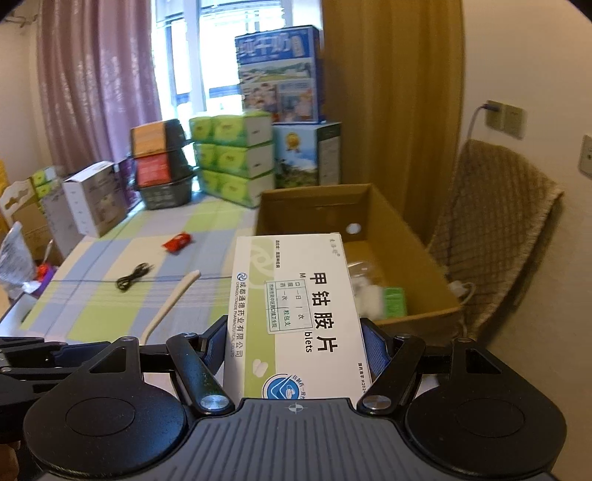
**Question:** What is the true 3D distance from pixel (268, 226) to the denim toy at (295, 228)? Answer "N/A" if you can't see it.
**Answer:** N/A

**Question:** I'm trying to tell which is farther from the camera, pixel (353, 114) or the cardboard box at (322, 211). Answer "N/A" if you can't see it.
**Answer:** pixel (353, 114)

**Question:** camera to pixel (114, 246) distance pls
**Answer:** 614 millimeters

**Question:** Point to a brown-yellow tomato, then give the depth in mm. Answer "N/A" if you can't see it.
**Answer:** N/A

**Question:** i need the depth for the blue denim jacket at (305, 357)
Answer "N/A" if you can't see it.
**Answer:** N/A

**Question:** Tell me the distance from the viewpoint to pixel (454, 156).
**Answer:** 850 millimeters

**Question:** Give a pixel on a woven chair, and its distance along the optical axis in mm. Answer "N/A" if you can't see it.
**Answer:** (496, 237), 616 millimeters

